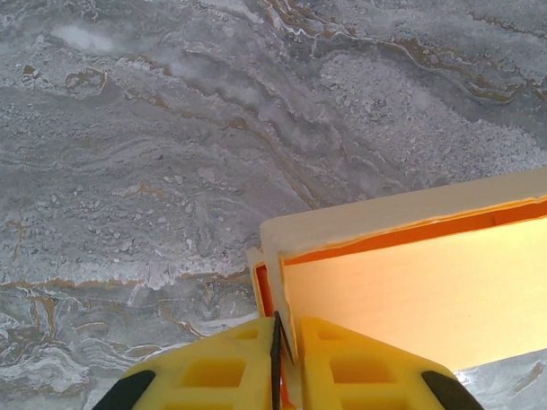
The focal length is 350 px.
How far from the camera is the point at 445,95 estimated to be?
0.216m

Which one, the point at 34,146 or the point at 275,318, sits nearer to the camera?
the point at 275,318

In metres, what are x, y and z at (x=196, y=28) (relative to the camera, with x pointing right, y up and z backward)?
(-0.045, 0.103, -0.206)

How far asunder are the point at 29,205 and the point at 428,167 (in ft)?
0.739

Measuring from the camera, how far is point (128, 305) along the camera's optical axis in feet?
0.613

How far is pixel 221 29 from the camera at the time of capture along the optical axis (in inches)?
8.15

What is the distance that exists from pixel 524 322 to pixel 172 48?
0.682 ft

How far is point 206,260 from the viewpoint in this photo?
0.632ft

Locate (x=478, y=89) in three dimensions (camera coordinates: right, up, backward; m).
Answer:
(0.130, 0.074, -0.218)

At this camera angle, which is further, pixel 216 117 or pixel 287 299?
pixel 216 117

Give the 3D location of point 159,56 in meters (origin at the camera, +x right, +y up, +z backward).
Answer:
(-0.065, 0.085, -0.202)

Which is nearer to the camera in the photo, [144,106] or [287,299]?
[287,299]

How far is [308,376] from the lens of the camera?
0.061 metres

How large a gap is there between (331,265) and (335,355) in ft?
0.093

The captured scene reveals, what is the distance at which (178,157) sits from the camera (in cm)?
19.7

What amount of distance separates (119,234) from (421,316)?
0.512 feet

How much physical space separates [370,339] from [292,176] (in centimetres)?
13.6

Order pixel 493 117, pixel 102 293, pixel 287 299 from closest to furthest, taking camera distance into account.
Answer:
pixel 287 299
pixel 102 293
pixel 493 117

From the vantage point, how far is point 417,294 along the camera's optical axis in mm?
95

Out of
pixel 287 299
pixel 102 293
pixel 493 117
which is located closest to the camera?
pixel 287 299

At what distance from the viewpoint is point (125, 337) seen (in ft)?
0.608

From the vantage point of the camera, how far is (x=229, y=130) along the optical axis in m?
0.201

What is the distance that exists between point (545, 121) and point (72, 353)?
0.310 m
